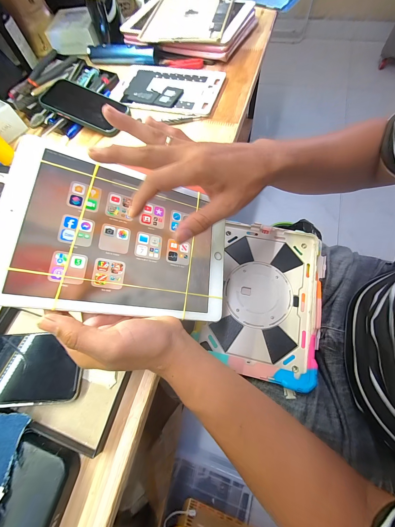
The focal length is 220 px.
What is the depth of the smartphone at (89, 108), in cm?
39.0
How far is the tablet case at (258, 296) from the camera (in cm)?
37.0
